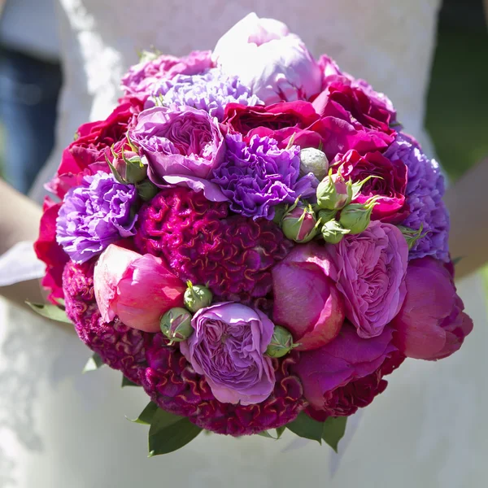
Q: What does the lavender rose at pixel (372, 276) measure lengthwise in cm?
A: 6.7
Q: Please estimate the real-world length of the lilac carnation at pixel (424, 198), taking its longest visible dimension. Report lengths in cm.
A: 8.0
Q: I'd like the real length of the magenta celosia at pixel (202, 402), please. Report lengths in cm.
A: 9.6
